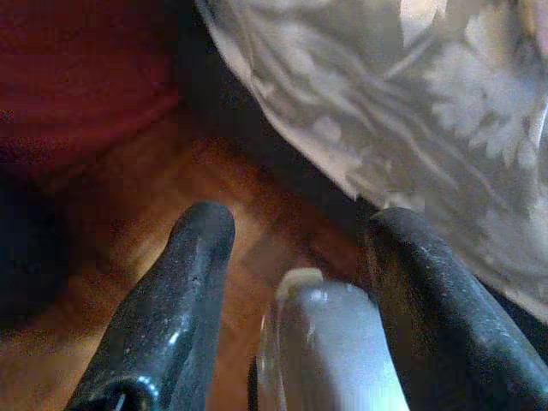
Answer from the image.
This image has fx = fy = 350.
Work out which of pixel <298, 16> and pixel <484, 32> is closer to the camera. Pixel <484, 32>.
Where along the depth axis is pixel <53, 354>, counting from the camera? Roughly is fine. Spell it out. Five hundred two millimetres.
Estimate the camera's range to pixel <480, 238>. Roughly is fine. Spell it out. Two hundred ninety-seven millimetres.
Find the distance between pixel <484, 32> and pixel <298, 16>. Roughly is fine. Spell it out. One hundred twenty-four millimetres.
For the log: distance between pixel <287, 125> and pixel <86, 26>? Roughly is fine. Spell it out. Two hundred sixty-seven millimetres.
Depth estimate for pixel <252, 71>, please. Roughly is fine. Spell it out. Three hundred thirty-one millimetres.
